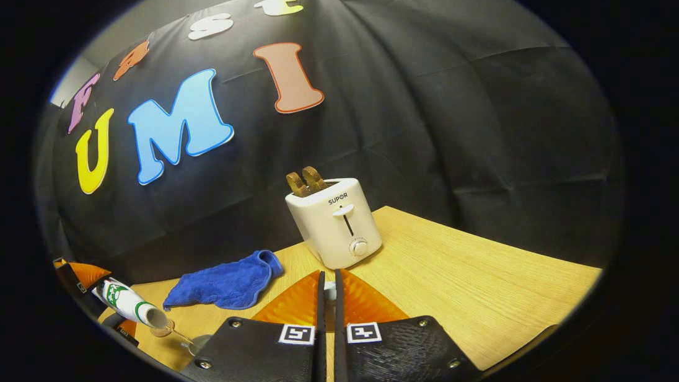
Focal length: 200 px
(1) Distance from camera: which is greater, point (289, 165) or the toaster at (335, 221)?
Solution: point (289, 165)
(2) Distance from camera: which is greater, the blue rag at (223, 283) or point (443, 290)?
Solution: blue rag at (223, 283)
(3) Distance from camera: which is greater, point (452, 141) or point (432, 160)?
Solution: point (432, 160)
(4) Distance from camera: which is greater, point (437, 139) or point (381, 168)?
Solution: point (381, 168)
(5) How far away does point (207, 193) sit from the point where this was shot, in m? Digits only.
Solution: 0.442
